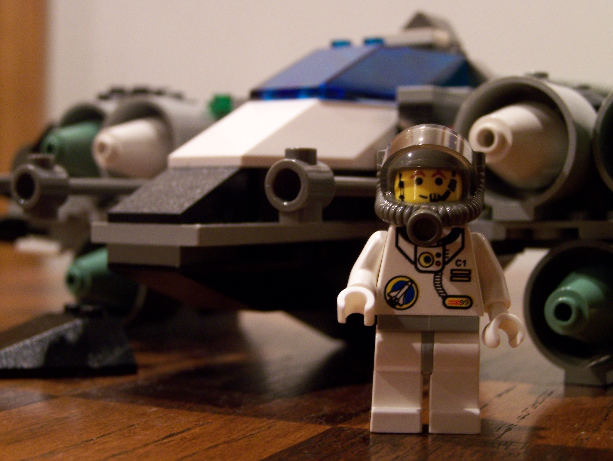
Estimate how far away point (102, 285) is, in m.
0.26
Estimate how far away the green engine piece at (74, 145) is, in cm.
27.8
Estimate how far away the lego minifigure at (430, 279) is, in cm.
17.3
